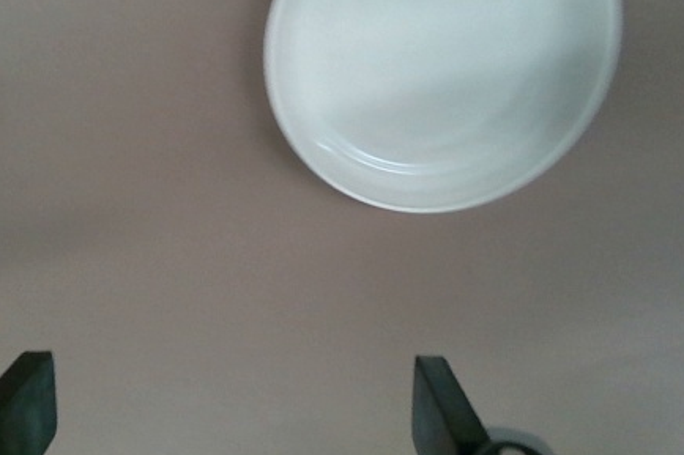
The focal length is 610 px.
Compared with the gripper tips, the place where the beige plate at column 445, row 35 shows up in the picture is higher.
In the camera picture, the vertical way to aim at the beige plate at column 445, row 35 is up.
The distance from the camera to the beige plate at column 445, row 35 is 35.8 cm.
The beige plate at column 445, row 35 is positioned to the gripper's right.
